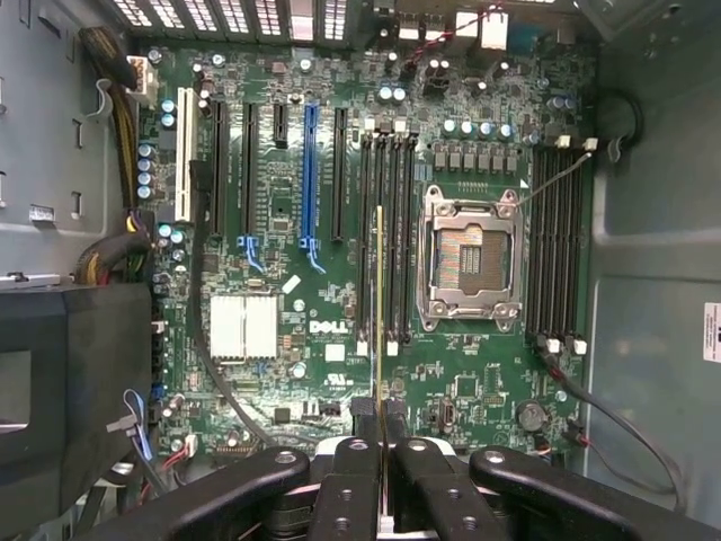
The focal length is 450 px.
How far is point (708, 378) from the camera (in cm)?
22.9
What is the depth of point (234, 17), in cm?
26.9
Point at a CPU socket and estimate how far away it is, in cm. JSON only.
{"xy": [469, 239], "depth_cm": 31.6}
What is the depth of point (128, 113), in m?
0.275
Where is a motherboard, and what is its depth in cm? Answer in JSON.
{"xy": [364, 158], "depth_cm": 30.8}
